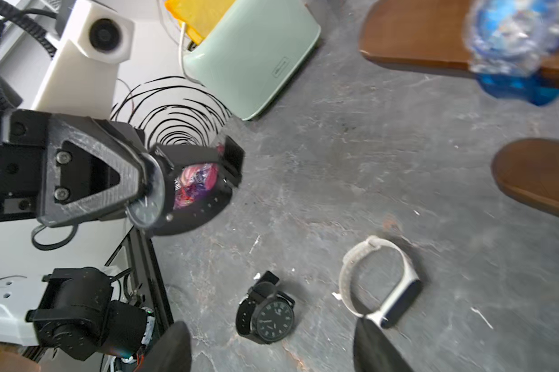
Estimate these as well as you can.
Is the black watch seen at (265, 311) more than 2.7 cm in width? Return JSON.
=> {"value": true}
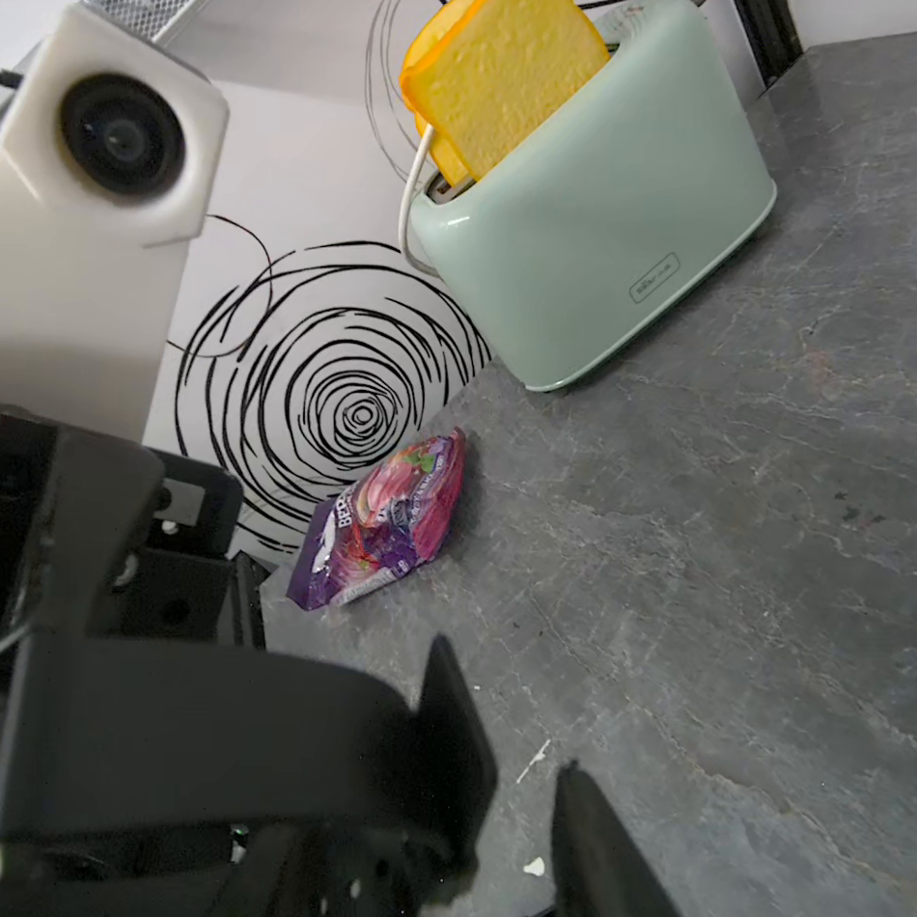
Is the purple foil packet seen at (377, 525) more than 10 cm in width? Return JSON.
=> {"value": false}
